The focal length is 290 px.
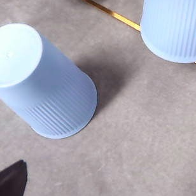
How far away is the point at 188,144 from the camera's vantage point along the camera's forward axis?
270mm

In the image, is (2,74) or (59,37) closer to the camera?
(2,74)

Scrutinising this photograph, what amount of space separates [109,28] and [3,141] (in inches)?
6.89

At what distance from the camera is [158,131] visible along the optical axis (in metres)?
0.28

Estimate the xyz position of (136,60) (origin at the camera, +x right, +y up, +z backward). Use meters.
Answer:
(0.043, 0.042, -0.316)

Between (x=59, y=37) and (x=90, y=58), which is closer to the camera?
(x=90, y=58)

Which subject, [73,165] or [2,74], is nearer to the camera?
[2,74]

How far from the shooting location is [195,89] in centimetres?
28.7

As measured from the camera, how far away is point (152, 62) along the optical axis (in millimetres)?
310

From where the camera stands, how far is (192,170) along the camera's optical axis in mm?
261

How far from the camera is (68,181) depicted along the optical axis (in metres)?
0.29

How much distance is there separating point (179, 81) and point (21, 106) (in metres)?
0.16

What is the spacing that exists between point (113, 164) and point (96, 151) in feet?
0.07

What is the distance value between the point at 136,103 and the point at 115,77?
4.0 centimetres

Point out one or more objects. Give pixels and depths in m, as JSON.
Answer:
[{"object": "loose cup", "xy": [32, 78], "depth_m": 0.220}]

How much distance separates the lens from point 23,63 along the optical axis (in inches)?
8.69

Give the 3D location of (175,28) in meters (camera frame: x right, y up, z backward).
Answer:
(0.058, 0.052, -0.211)

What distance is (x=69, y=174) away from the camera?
0.950 ft
